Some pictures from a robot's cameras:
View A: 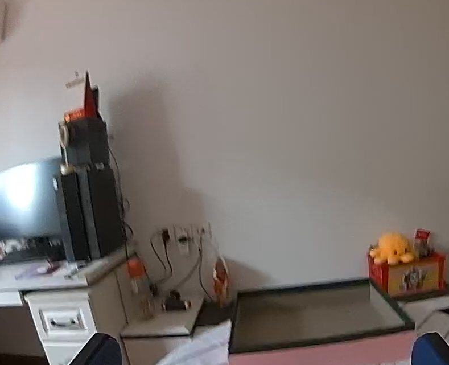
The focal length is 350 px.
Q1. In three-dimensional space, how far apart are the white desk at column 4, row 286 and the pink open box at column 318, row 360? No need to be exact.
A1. Approx. 1.2 meters.

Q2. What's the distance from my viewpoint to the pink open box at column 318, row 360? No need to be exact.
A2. Approx. 0.4 meters.

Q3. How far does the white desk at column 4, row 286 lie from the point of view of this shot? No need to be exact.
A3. Approx. 1.1 meters.

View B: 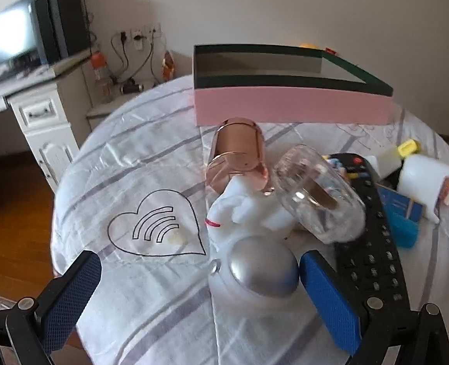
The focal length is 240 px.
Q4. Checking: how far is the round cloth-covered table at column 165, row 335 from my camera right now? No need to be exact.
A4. Approx. 0.1 meters.

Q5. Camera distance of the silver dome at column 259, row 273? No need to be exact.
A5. Approx. 0.1 meters.

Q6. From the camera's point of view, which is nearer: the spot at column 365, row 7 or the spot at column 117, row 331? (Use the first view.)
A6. The spot at column 117, row 331.

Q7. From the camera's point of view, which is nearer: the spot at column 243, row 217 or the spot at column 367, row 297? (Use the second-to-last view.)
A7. The spot at column 367, row 297.

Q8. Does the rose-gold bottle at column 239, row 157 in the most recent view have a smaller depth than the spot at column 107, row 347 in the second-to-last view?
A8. Nope.

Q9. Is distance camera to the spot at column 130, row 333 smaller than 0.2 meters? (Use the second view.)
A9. Yep.

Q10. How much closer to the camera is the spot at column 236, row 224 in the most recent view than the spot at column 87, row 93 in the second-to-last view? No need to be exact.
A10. 1.3 meters.

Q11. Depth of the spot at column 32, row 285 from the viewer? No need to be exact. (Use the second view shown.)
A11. Approx. 0.7 meters.

